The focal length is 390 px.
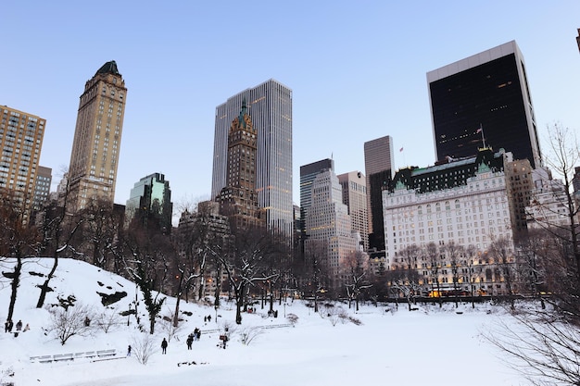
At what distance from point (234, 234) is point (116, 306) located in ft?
94.4

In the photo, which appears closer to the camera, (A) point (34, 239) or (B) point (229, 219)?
(A) point (34, 239)

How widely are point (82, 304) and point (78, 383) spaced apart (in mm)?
16076

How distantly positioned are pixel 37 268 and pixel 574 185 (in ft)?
138

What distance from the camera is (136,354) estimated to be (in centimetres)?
2566

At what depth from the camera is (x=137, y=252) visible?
49.5 m

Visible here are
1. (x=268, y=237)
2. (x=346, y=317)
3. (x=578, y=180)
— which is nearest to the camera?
(x=578, y=180)

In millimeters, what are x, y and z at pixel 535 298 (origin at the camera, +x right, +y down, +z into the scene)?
(7017, 3024, 11281)

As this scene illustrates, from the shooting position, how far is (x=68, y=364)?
2295 centimetres

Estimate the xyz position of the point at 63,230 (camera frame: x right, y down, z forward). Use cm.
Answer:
(-3602, 589, 6266)

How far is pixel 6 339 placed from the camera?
24.1 meters

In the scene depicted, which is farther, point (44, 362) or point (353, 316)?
point (353, 316)

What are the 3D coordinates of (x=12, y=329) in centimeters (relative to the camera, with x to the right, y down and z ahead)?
(-1895, 930, 2691)

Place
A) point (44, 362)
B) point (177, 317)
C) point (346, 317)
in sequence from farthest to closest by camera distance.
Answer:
point (346, 317) > point (177, 317) > point (44, 362)

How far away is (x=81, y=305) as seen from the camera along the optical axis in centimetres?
3350

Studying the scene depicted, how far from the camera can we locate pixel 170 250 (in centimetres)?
6575

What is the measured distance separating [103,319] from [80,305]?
2267 millimetres

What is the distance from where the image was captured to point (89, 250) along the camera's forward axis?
6850 centimetres

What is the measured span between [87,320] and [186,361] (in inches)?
353

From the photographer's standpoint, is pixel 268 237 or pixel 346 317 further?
pixel 268 237

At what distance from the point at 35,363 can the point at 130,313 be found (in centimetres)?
1575

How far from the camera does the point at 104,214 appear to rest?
5766cm

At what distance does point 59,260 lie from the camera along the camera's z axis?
140 ft
